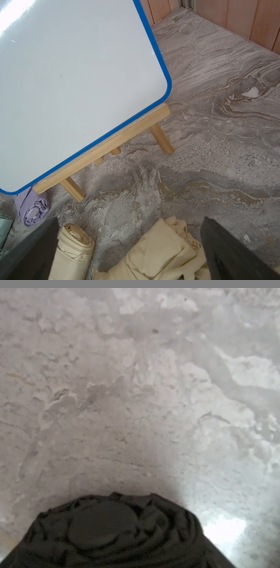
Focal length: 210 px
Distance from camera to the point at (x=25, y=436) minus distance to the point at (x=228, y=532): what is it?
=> -1.1 inches
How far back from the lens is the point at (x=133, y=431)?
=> 3.6 inches
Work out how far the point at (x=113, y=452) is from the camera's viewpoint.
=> 3.6 inches
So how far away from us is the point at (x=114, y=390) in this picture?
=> 3.4 inches
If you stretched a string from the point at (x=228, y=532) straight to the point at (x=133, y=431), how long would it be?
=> 2.6 inches
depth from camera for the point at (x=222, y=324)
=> 3.5 inches
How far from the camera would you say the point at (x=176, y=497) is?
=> 4.0 inches
